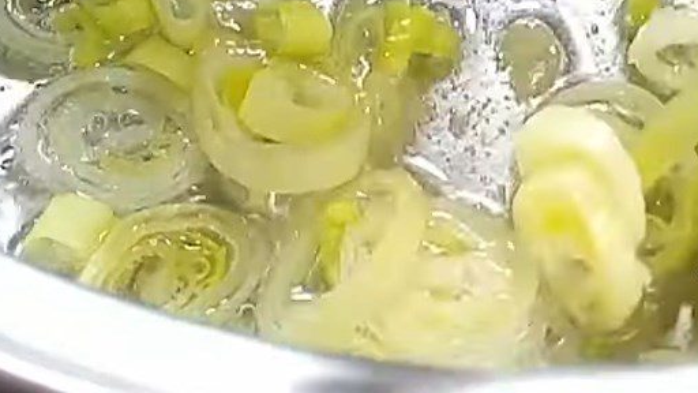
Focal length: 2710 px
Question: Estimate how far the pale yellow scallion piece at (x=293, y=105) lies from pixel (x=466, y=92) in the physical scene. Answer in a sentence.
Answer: The real-world distance between pixel (x=466, y=92) and the pale yellow scallion piece at (x=293, y=105) is approximately 2.4 cm.

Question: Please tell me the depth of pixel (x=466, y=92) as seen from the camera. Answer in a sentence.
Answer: Relative to the camera, pixel (x=466, y=92) sits at a depth of 30.9 cm.

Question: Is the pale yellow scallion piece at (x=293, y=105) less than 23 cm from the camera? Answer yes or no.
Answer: No

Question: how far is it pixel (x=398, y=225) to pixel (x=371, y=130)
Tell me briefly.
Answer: distance from pixel (x=398, y=225) to pixel (x=371, y=130) is roughly 1.7 cm

